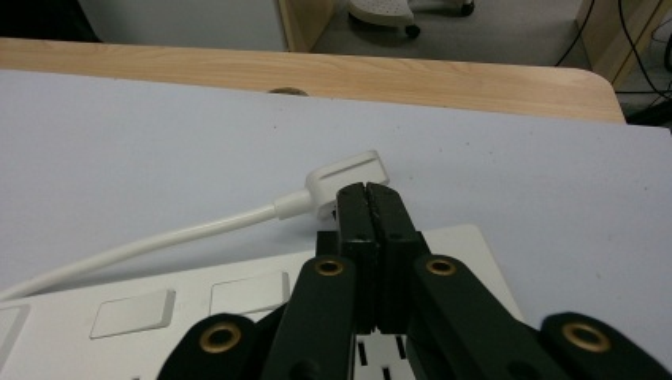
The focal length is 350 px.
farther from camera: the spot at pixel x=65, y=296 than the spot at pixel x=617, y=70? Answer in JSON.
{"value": false}
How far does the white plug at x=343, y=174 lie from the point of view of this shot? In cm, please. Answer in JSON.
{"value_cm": 15.1}
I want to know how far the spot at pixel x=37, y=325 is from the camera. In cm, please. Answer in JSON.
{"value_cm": 12.7}
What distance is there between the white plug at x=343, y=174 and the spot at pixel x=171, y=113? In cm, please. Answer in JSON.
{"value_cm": 17.2}
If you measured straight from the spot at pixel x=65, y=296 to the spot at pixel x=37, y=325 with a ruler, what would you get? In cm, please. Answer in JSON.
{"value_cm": 1.2}
